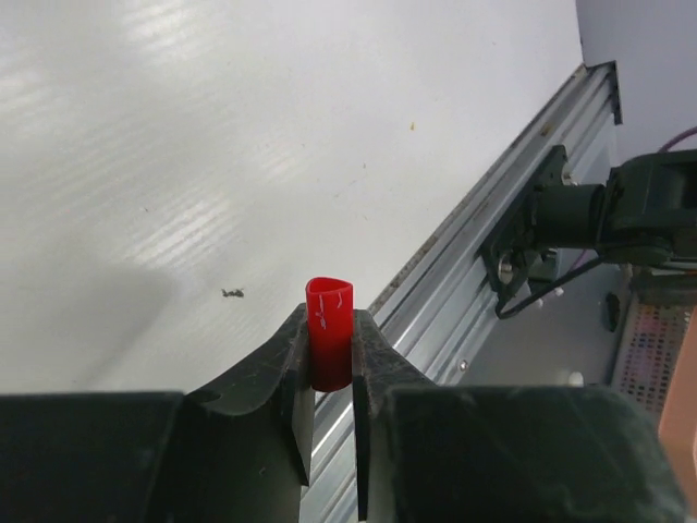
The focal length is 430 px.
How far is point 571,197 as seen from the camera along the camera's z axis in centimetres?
39.2

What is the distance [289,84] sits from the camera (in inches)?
8.59

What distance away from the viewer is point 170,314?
0.604 feet

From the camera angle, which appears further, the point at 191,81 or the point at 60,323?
the point at 191,81

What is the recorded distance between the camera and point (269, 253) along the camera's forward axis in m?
0.218

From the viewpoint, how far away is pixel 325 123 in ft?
0.779

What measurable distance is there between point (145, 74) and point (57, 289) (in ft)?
0.295

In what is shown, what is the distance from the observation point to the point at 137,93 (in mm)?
168

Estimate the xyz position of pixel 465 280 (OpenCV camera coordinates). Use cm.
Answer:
(9.6, 1.1, 35.8)

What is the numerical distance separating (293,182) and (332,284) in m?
0.113

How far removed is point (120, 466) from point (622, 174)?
0.419 meters

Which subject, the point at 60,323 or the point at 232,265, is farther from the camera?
the point at 232,265

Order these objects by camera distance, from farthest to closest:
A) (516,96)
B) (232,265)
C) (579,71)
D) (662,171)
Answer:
1. (579,71)
2. (516,96)
3. (662,171)
4. (232,265)

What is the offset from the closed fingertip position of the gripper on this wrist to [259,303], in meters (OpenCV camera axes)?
(-0.041, 0.002, 0.067)

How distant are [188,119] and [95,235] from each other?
0.063 m

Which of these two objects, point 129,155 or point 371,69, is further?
point 371,69

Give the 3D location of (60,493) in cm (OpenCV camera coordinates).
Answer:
(-2.0, 1.6, 2.9)

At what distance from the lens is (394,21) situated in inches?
10.66

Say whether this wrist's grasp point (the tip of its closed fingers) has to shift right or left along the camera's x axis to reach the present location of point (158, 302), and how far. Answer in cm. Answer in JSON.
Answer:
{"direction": "left", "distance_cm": 7.6}

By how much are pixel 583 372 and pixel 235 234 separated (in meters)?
0.581

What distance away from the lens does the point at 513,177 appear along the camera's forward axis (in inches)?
15.88

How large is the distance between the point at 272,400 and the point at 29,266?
0.422 feet

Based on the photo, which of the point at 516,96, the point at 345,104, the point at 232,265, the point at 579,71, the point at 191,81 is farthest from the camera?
the point at 579,71

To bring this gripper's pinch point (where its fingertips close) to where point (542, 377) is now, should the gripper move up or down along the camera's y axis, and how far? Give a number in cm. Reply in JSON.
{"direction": "down", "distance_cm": 11.3}

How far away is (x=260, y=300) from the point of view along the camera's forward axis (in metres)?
0.216

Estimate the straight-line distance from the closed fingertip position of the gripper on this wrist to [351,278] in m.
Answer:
0.112

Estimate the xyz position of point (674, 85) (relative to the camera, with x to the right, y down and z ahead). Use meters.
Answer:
(0.416, -0.235, 0.544)
